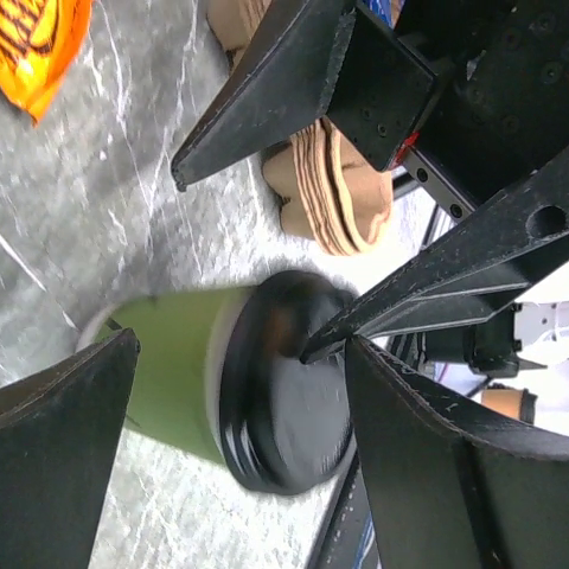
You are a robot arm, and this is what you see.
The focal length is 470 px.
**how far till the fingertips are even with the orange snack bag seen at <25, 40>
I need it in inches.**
4.3 in.

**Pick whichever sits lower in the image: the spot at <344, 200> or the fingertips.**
The fingertips.

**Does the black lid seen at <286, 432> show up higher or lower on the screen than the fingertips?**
Lower.

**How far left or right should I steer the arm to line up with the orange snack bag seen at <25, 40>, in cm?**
Left: 8.8 cm.

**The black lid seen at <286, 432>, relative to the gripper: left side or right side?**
Right.

